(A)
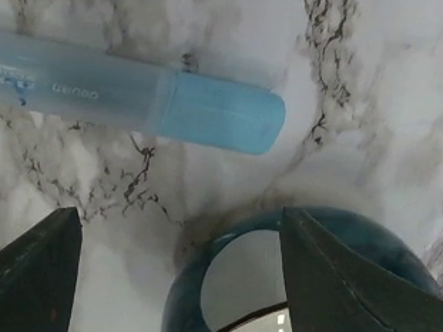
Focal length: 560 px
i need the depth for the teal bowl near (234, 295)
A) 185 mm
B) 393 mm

A

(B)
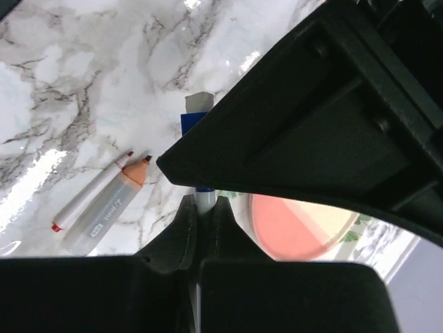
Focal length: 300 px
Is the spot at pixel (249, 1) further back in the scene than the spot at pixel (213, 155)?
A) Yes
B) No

A

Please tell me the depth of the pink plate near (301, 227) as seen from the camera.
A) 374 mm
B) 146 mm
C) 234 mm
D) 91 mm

A

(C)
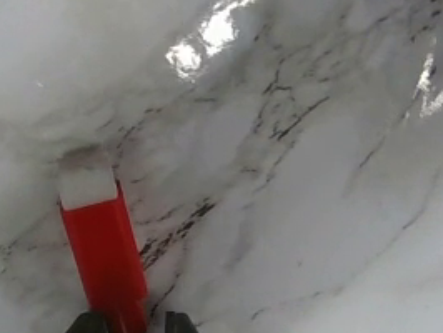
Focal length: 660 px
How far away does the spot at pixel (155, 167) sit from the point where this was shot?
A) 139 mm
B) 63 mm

A

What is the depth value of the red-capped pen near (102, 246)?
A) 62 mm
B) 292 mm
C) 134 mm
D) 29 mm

C

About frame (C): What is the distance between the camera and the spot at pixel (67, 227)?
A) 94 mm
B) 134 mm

B

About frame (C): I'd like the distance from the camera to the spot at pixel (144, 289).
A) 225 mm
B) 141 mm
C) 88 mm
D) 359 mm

B

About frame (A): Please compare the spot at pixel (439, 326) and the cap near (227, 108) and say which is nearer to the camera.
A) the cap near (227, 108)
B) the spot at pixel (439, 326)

B

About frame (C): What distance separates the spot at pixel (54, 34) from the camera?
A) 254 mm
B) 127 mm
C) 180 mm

B

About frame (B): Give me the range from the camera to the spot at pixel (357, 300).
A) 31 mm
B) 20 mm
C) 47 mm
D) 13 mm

A

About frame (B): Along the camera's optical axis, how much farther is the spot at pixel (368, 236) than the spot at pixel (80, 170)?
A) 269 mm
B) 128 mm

A

